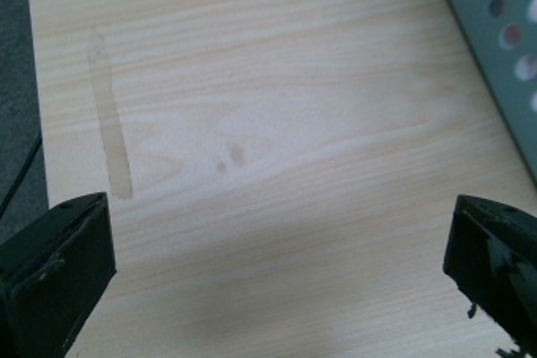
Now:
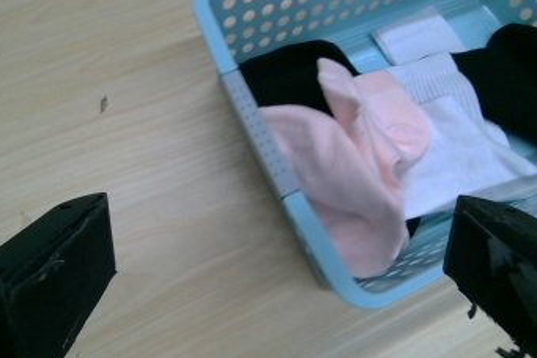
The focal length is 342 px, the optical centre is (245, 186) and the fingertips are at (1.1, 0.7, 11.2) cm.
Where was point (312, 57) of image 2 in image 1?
out of view
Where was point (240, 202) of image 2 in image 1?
[418, 62]
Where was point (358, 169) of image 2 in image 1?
out of view
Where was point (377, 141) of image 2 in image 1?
out of view
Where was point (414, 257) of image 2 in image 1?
out of view
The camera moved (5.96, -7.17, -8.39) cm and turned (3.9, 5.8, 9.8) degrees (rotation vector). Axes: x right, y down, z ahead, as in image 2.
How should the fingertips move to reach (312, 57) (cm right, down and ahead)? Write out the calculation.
In image 1: out of view, so can't triangulate
Depth by eye ~ 28.2 cm
Right of the camera = (x - centre x) * depth / focal length = (312 - 245) * 28.2 / 342 = 5.5 cm
Down from the camera = (y - centre y) * depth / focal length = (57 - 186) * 28.2 / 342 = -10.6 cm
From the fingertips = (right, down, depth) - fingertips = (5.5, -10.6, 28.2) - (1.1, 0.7, 11.2) = (4.4, -11.3, 17.0) cm
If I closed now, would that point be between the fingertips? no
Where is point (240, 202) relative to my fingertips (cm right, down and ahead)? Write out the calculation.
In image 1: (418, 62)
Lens distortion: small
Without the rotation = (418, 62) rotated by (-3.9, -5.8, -9.8) degrees = (353, 69)
Shift in y = 69 - 202 = -133 px
Pixels from centre = 69 - 186 = -117 px
Depth = (focal length * move down - pixels from centre * move ahead) / shift = (342 * (-7.17) - (-117) * (-8.39)) / (-133) = (-2452.14 - 981.63) / (-133) = -3433.77 / (-133) = 25.8 cm
Right of the camera = (x - centre x) * depth / focal length = (240 - 245) * 25.8 / 342 = -0.4 cm
Down from the camera = (y - centre y) * depth / focal length = (202 - 186) * 25.8 / 342 = 1.2 cm
From the fingertips = (right, down, depth) - fingertips = (-0.4, 1.2, 25.8) - (1.1, 0.7, 11.2) = (-1.5, 0.5, 14.6) cm
If I closed now, would that point be between the fingertips? no
